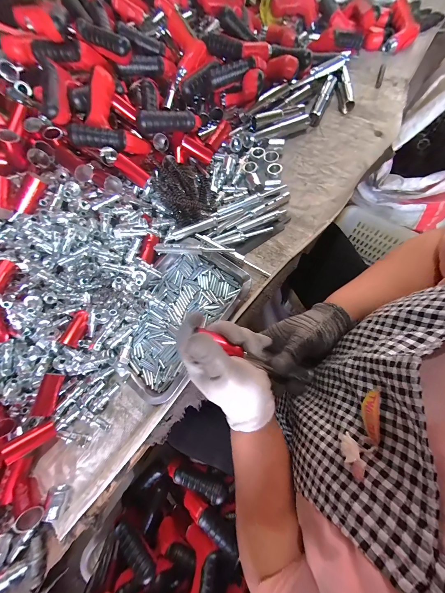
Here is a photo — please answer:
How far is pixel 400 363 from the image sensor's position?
171 mm

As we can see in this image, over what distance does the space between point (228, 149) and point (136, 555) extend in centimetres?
82.6

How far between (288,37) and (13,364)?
0.901m

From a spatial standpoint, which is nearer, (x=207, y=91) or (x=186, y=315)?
(x=186, y=315)

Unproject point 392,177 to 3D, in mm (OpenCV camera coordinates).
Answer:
(437, -304, 593)

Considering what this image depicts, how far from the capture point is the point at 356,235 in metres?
0.869

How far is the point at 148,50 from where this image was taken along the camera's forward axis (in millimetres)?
515

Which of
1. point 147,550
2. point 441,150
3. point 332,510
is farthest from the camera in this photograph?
point 441,150

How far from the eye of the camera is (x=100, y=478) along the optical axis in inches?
13.49

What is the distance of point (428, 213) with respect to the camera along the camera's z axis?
0.691m

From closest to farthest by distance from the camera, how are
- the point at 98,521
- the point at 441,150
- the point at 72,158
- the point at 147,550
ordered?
the point at 98,521 < the point at 72,158 < the point at 147,550 < the point at 441,150

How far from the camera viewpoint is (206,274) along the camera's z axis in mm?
432

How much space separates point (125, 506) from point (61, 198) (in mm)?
654

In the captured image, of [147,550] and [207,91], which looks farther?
[207,91]

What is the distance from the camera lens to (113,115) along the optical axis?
0.476 meters

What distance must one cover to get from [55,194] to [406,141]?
767 millimetres

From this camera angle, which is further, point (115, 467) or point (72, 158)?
point (72, 158)

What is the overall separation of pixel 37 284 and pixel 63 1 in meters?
0.662

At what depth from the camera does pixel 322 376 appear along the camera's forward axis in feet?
0.945

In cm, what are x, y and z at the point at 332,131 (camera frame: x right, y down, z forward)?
(24.5, -36.7, 51.5)

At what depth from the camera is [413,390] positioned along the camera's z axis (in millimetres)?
154

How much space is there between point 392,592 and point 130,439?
13.03 inches

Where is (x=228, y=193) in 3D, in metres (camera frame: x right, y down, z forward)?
(0.012, -0.214, 0.483)
